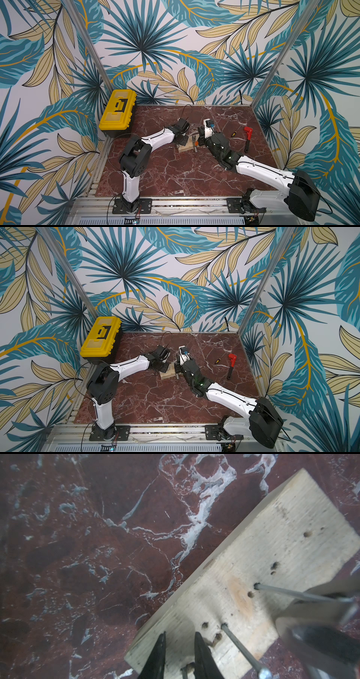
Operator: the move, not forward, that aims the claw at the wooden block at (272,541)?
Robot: Move the gripper 0.074 meters right and 0.059 meters up.
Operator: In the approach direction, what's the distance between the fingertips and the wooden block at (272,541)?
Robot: 0.036 meters along the approach axis.
